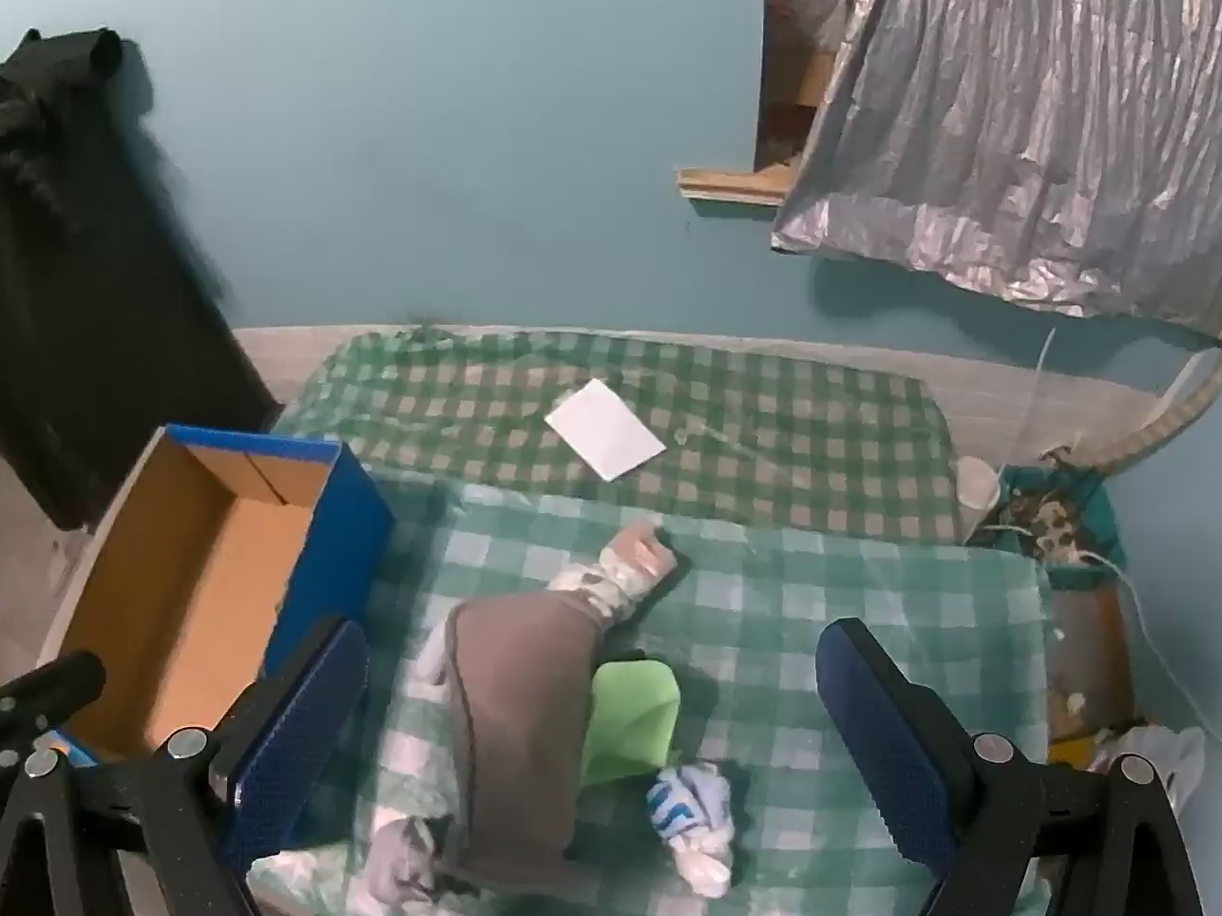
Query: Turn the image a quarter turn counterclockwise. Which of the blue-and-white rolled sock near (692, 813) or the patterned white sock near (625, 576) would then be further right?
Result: The blue-and-white rolled sock.
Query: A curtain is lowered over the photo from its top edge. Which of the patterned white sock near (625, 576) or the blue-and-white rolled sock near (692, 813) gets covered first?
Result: The patterned white sock.
